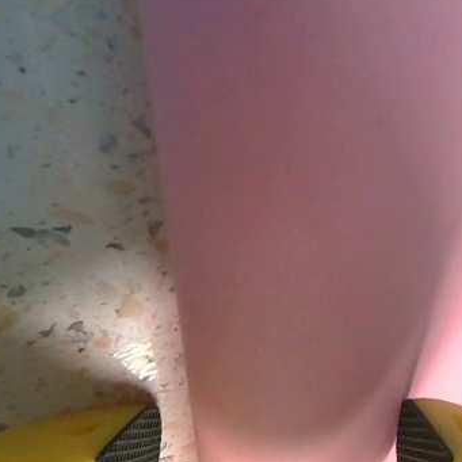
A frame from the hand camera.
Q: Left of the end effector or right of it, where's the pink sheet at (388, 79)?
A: For the pink sheet at (388, 79), it's right.
